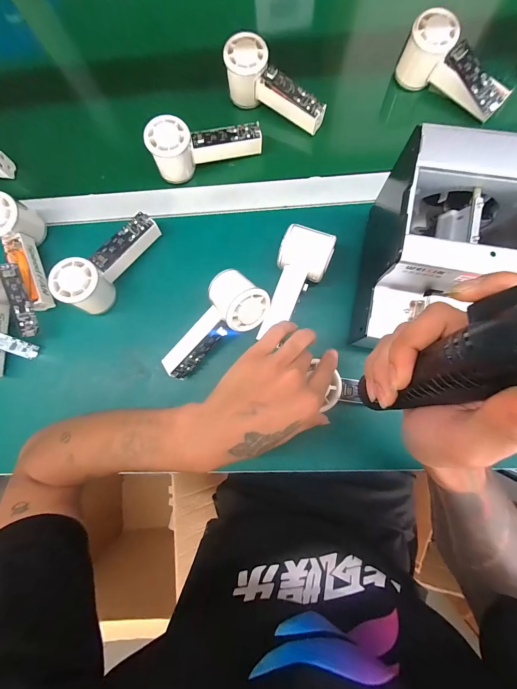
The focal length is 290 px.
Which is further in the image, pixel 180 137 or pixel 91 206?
pixel 91 206

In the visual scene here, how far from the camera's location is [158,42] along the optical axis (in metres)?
0.66

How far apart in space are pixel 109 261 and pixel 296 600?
0.48 meters

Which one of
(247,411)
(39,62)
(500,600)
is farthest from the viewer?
(39,62)

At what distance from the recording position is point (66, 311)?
15.81 inches

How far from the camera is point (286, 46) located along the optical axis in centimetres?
65.5

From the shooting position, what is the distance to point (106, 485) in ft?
3.35

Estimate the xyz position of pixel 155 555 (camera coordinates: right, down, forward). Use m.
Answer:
(-0.356, 0.728, 1.002)

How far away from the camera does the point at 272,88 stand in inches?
15.41

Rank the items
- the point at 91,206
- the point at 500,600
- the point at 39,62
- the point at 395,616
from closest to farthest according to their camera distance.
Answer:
the point at 500,600, the point at 395,616, the point at 91,206, the point at 39,62

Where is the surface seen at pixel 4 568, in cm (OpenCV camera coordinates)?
(-19.3, 17.0, 22.1)

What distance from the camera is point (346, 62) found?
698mm

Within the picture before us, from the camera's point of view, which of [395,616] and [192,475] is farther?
[192,475]

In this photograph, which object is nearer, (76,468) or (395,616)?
(76,468)

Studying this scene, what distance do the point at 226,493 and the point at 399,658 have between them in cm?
33.4

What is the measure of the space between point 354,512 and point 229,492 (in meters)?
0.23

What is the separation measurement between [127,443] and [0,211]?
352 millimetres

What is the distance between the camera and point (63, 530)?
247mm

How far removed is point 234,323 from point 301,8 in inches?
28.75

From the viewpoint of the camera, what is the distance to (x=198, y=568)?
421 mm

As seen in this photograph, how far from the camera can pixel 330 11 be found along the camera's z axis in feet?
2.05

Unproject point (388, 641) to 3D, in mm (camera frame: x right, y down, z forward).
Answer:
(127, 290, 284)

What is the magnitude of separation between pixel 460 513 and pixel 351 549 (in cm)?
21.3
